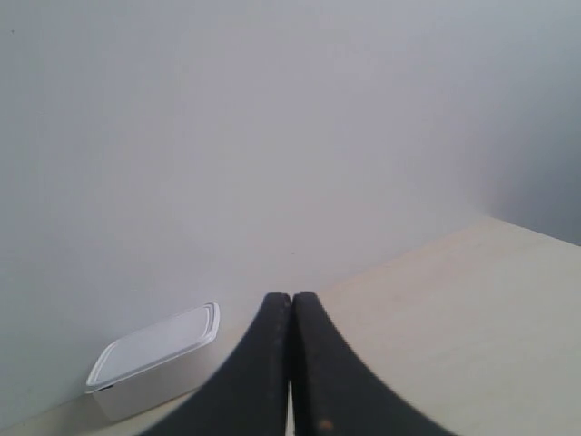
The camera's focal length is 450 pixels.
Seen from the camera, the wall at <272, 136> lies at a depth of 60.9 cm.
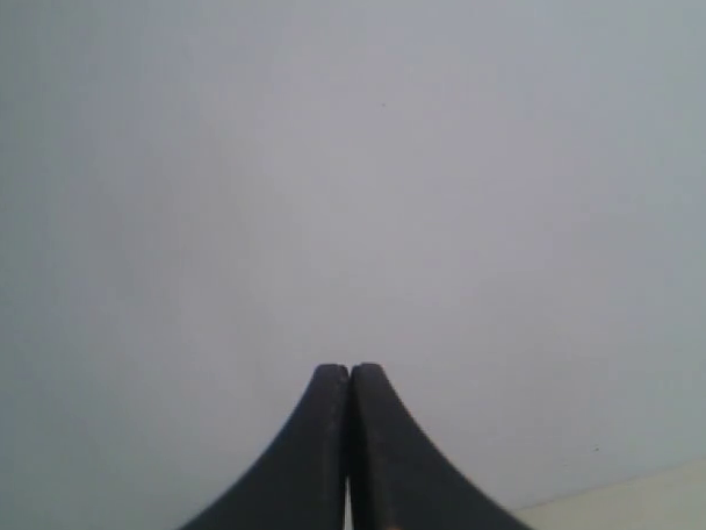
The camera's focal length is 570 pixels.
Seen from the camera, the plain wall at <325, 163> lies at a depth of 57.2 cm.
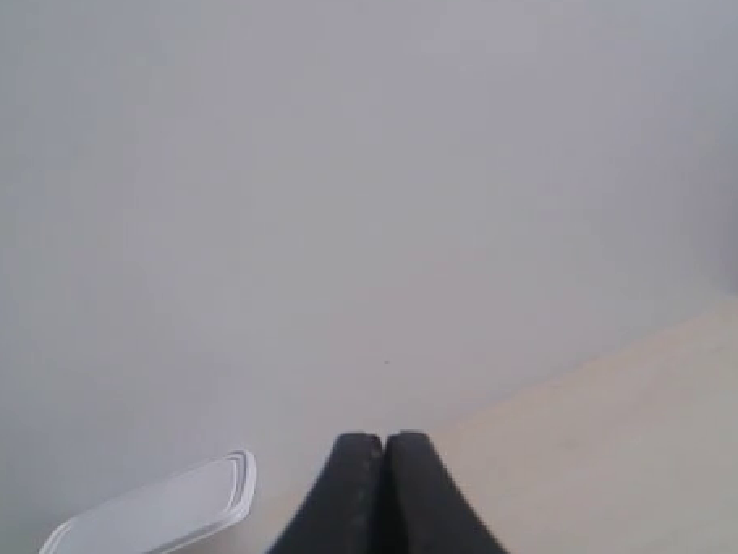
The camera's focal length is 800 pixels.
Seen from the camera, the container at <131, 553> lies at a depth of 58.2 cm.
